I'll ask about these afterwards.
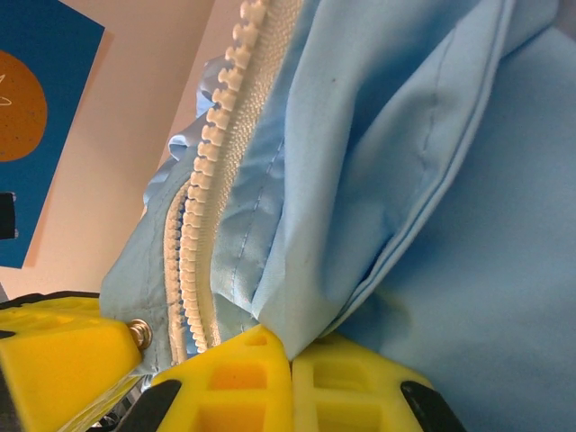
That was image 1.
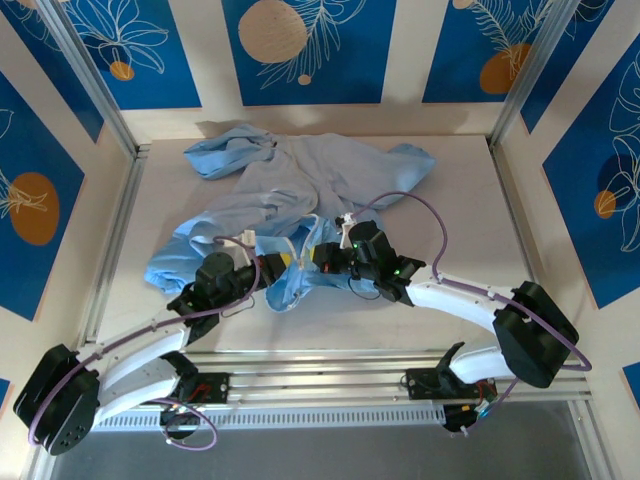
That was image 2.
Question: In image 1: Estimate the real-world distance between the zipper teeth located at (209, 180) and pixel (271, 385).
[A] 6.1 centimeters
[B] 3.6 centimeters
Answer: A

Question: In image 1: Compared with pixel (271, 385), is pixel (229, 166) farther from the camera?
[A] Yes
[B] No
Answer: A

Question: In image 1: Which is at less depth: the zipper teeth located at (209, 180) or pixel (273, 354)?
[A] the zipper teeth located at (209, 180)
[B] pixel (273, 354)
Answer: B

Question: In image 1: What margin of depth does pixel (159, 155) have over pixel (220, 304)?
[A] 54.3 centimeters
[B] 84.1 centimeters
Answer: A

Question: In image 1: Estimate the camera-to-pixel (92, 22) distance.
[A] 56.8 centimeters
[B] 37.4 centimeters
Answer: A

